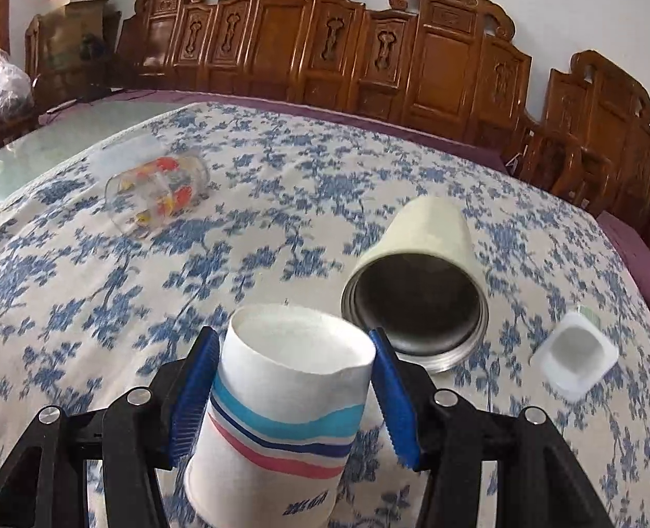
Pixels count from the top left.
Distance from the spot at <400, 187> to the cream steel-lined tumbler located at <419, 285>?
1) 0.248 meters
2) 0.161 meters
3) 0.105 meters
1
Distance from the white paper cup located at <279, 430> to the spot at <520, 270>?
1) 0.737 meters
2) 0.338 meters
2
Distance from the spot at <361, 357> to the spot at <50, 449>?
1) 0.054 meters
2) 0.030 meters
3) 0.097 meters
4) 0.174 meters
3
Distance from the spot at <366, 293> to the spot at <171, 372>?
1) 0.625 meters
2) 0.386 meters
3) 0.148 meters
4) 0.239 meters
3
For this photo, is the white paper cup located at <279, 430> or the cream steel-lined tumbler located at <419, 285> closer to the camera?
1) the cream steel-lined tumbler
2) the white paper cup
2
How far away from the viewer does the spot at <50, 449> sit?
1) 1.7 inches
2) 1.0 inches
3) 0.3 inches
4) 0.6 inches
1
